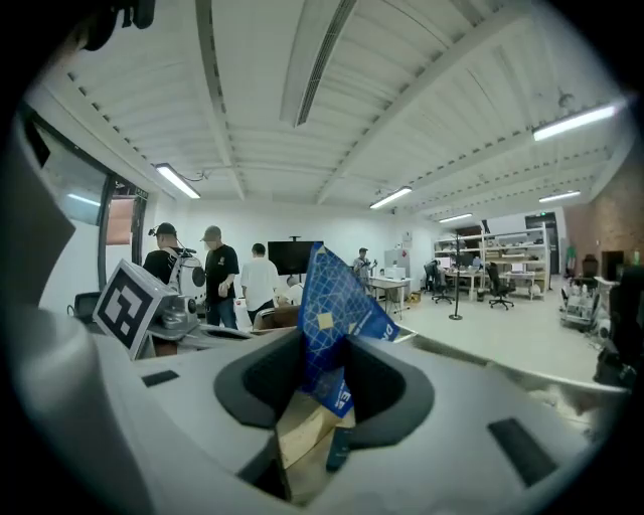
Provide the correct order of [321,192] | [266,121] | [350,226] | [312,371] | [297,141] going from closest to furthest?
1. [312,371]
2. [266,121]
3. [297,141]
4. [321,192]
5. [350,226]

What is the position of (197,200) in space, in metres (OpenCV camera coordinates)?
(-2.905, -1.233, 2.762)

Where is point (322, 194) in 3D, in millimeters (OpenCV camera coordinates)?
(-40, -1302, 3160)

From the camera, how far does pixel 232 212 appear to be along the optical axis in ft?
9.826

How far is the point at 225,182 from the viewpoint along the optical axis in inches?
100.69

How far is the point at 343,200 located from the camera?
149.62 inches

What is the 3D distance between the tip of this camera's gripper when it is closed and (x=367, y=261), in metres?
3.747

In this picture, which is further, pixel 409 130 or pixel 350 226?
pixel 350 226

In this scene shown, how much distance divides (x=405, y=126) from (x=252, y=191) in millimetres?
3168

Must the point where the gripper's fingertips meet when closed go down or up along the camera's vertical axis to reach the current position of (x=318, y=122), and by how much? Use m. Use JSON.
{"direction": "up", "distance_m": 1.579}

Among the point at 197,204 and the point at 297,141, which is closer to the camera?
the point at 297,141

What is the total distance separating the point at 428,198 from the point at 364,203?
5.604 ft

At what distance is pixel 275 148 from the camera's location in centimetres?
182.8

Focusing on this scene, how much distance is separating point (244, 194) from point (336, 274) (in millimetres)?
3512

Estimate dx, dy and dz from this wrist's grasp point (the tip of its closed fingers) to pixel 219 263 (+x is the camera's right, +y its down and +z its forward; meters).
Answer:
(-1.014, 0.032, 1.199)

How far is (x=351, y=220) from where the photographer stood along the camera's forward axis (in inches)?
150.97

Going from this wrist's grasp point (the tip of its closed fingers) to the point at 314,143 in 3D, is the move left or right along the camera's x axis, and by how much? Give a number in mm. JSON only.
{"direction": "left", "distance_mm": 128}

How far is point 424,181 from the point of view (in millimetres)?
2494

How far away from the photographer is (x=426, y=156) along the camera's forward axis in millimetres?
1867

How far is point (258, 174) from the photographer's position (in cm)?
246.0

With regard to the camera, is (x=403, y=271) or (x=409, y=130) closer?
(x=409, y=130)

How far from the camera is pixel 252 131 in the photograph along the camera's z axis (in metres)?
1.446

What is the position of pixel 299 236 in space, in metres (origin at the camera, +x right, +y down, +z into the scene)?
(-0.545, -0.381, 3.252)

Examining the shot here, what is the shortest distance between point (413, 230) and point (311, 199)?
3.304m

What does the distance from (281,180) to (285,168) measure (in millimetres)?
448

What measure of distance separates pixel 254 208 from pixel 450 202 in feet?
15.498

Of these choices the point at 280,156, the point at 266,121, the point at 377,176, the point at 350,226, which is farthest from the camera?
the point at 350,226
